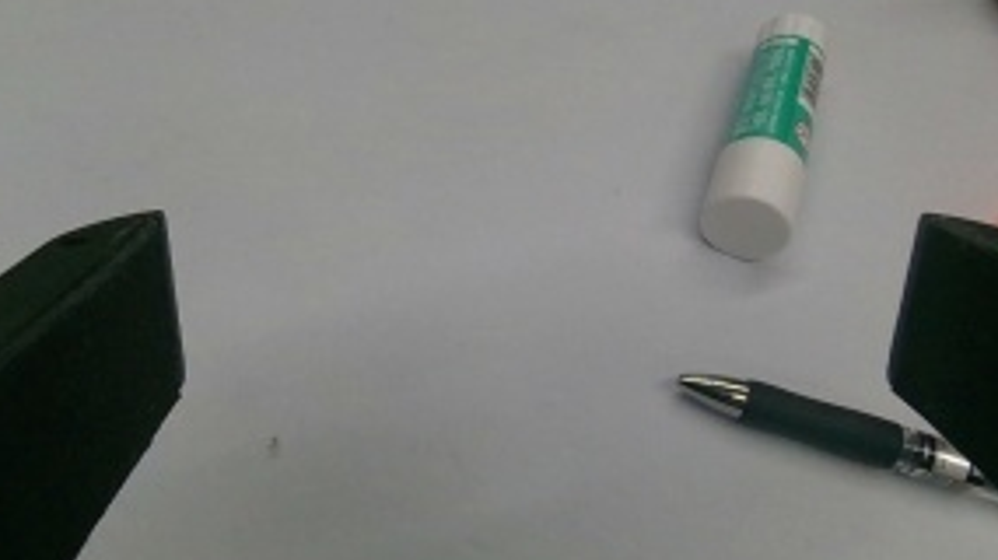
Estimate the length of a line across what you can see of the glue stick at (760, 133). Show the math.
Actual size ≈ 2.2 cm
Opposite edges: (734, 125), (808, 148)
Apparent size = sqrt((808 - 734)^2 + (148 - 125)^2) = 77 px
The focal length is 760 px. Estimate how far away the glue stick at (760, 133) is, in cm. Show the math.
Depth = focal length * actual size / apparent size = 760 * 2.2 / 77 = 21.7 cm
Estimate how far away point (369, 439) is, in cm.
17.8
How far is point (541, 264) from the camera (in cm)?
21.5
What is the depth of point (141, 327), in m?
0.081
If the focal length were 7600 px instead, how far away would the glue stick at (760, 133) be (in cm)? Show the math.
Depth = focal length * actual size / apparent size = 7600 * 2.2 / 77 = 217.1 cm
